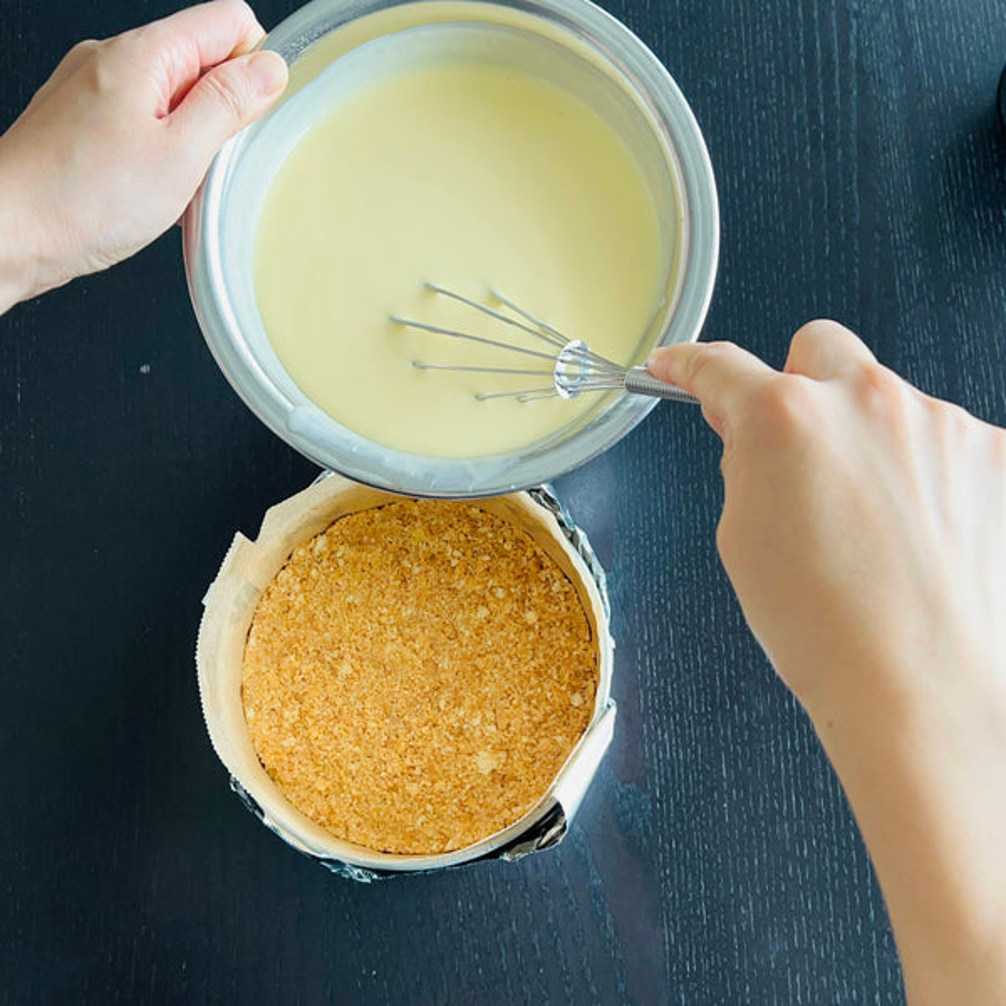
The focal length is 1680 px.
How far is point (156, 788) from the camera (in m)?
0.695
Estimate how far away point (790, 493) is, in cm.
50.5
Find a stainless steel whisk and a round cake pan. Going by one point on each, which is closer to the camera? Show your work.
Stainless steel whisk: at (562, 357), depth ≈ 58.6 cm
Round cake pan: at (233, 636), depth ≈ 67.7 cm
Compare the depths: 58.6 < 67.7
Closer: stainless steel whisk
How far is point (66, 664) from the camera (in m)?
0.706
